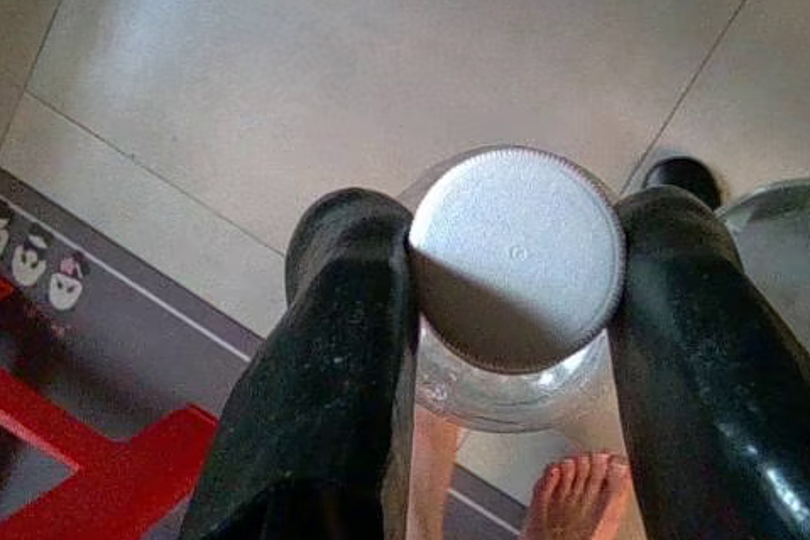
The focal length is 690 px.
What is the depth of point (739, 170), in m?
0.613
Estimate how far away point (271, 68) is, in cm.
69.2
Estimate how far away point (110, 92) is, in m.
0.736
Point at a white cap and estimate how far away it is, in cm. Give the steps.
Pixel: (518, 247)
Opposite edges: (516, 149), (516, 371)
Apparent size = 371 - 149 = 222 px
Actual size ≈ 2.8 cm
Distance = focal length · actual size / apparent size = 690 · 2.8 / 222 = 8.7 cm
